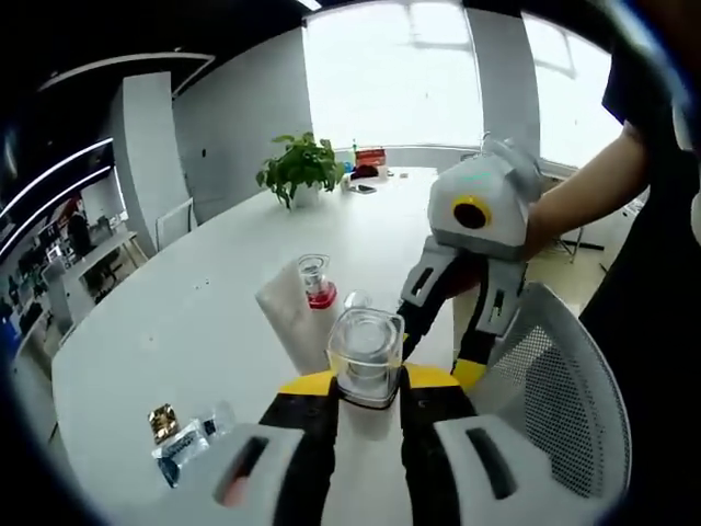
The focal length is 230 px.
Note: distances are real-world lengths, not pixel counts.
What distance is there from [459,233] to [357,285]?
335mm

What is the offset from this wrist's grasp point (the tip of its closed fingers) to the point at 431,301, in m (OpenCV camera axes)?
(0.063, -0.019, 0.052)

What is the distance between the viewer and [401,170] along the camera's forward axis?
167.1 cm

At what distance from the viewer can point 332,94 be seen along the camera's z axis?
6.474 ft

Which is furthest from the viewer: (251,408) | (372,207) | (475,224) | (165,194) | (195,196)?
(195,196)

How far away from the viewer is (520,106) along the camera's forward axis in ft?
4.704

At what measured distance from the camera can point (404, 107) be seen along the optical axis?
74.58 inches

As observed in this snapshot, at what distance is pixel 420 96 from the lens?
1784 millimetres

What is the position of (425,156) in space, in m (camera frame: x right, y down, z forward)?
(0.705, -1.063, 2.069)

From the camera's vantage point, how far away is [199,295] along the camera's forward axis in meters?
0.496

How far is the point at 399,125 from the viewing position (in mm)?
2012

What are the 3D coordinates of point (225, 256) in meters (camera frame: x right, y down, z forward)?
(-0.425, -0.018, 0.672)

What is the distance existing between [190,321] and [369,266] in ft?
1.446

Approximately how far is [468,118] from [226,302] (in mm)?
2444

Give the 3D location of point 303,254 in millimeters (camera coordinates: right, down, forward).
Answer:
(-139, -21, 618)

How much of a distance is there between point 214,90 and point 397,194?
3.125 metres

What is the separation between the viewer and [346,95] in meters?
1.953

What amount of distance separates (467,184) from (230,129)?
3.255 m

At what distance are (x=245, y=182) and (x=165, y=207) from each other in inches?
44.68

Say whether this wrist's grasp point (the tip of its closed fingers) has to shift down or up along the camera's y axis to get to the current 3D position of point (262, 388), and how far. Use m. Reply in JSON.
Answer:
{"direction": "down", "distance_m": 0.133}

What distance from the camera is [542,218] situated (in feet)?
0.560

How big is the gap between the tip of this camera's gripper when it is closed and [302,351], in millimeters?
114

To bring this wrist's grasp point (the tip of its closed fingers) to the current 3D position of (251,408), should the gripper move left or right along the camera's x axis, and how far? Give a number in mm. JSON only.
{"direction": "left", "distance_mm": 142}

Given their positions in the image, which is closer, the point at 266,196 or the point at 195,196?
the point at 266,196

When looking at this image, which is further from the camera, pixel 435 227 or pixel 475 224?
pixel 435 227

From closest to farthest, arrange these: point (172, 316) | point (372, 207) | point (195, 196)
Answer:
point (172, 316), point (372, 207), point (195, 196)

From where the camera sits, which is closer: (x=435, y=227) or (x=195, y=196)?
(x=435, y=227)
